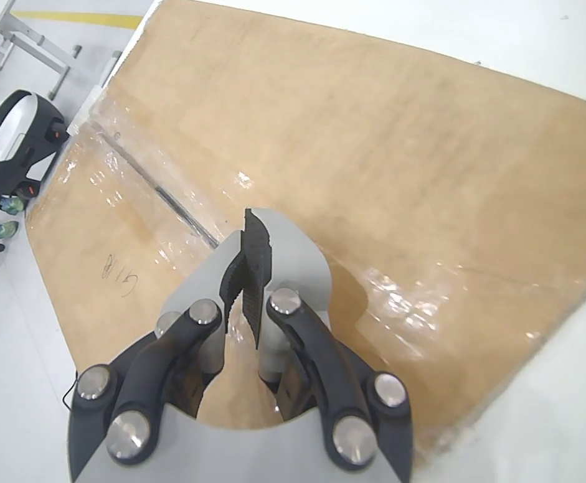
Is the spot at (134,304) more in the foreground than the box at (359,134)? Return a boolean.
False

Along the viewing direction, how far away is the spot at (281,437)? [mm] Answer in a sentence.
The estimated depth of the spot at (281,437) from the camera is 59 millimetres.

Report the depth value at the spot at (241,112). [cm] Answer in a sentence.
The spot at (241,112) appears at a camera distance of 15.1 centimetres.

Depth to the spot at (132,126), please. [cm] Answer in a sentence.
The z-distance from the camera to the spot at (132,126) is 19.0 centimetres.

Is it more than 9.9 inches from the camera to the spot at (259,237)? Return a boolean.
False

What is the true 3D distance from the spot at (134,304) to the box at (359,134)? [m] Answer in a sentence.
The box at (359,134) lies at a distance from the spot at (134,304) of about 0.142 metres.

